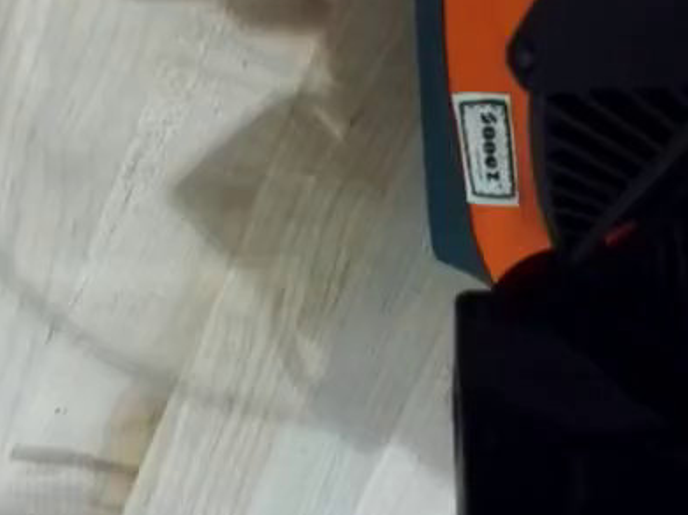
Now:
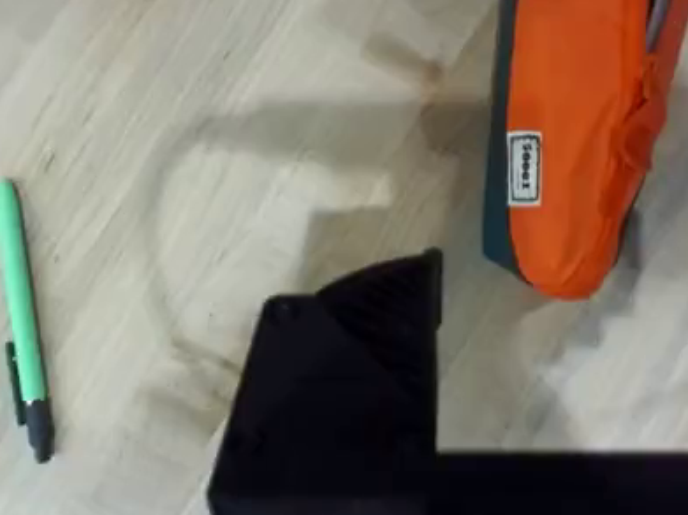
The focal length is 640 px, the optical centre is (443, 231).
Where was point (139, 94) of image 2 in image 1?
out of view
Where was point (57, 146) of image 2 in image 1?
out of view
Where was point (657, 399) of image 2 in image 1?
hidden
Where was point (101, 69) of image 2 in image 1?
out of view
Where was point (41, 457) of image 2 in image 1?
out of view
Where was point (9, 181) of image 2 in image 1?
out of view
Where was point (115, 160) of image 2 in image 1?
out of view
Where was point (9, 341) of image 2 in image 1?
out of view
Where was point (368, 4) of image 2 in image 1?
out of view
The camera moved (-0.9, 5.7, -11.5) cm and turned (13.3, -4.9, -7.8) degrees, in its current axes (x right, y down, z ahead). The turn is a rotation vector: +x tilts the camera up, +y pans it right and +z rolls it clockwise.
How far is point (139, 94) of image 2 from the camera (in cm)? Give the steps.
Match in image 1: out of view, so can't triangulate
Estimated depth ≈ 33.6 cm
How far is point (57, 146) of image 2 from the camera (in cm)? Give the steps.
Match in image 1: out of view, so can't triangulate
Estimated depth ≈ 33.1 cm
